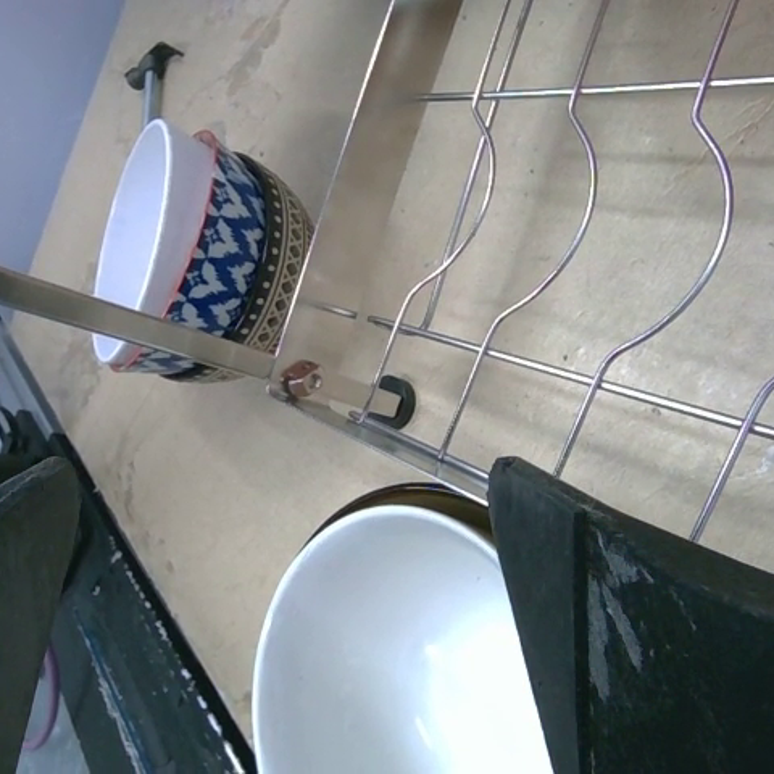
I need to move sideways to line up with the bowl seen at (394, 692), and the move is 0.037 m right.
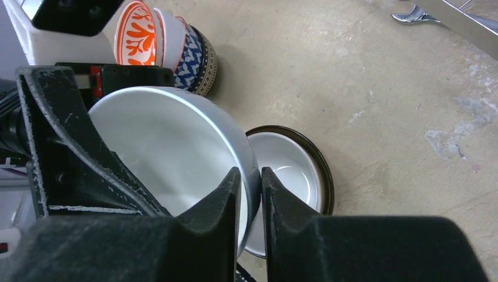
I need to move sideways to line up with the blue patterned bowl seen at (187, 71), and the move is 0.077 m left.
